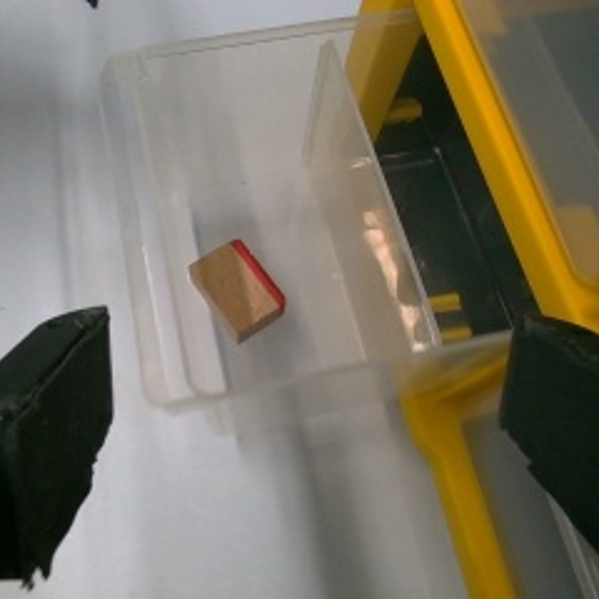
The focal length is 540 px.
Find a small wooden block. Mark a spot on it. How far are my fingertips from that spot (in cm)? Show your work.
Where the fingertips would meet: at (296, 331), depth ≈ 11.2 cm
Small wooden block: at (233, 283), depth ≈ 21.7 cm
Ahead = object depth − fingertip depth = 21.7 − 11.2 = 10.5 cm
Right of the fingertips ≈ -1.7 cm
Down from the fingertips ≈ -1.3 cm
Distance = √(ahead² + right² + down²) = √(10.5² + (-1.7)² + (-1.3)²) = 10.7 cm
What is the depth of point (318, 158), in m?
0.239
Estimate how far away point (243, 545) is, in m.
0.216
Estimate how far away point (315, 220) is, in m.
0.275
